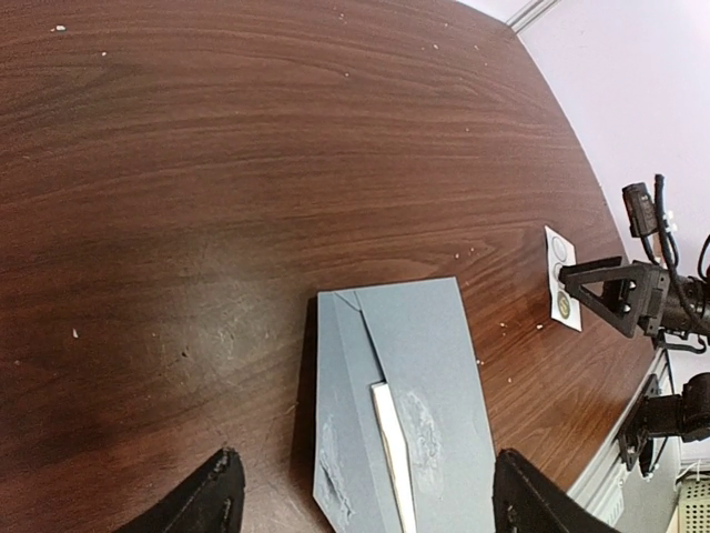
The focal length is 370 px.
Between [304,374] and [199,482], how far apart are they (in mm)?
145

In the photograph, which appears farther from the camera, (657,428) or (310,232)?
(657,428)

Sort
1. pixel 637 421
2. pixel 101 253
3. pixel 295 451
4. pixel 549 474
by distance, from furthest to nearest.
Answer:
pixel 637 421 → pixel 549 474 → pixel 295 451 → pixel 101 253

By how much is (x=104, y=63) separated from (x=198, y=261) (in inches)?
6.72

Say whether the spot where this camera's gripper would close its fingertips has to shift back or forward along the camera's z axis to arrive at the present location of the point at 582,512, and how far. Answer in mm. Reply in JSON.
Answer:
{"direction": "back", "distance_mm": 36}

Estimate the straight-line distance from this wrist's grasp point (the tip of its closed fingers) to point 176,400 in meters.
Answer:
0.13

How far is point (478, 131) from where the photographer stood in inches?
15.31

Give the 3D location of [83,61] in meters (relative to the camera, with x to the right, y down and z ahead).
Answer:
(-0.202, -0.155, 0.185)

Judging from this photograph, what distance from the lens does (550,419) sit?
322 millimetres

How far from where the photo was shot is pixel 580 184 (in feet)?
1.68

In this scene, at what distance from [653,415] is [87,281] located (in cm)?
64.8

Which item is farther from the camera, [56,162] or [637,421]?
[637,421]

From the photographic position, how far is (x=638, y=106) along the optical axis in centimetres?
50.8

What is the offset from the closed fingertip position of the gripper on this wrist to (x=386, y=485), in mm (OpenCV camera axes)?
(13, 82, 125)

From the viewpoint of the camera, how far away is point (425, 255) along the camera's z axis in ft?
0.95

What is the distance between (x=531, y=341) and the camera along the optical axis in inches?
13.15

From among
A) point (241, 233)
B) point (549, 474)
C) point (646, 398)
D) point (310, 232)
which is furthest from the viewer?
point (646, 398)

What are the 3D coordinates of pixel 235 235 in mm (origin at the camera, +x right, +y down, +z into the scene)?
(-78, -25, 217)

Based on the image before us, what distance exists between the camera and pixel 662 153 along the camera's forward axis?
1.629 feet

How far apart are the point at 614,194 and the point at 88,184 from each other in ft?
2.50

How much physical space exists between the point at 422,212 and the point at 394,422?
16.6cm

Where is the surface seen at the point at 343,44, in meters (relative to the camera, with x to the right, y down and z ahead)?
(-0.021, -0.229, 0.320)

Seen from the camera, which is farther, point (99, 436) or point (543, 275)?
point (543, 275)

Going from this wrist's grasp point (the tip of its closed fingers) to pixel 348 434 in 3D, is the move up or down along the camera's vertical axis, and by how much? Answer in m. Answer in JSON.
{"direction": "down", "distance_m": 0.043}

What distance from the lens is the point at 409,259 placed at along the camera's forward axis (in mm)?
282

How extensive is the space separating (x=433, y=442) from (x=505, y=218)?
9.29 inches

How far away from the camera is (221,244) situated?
0.21 m
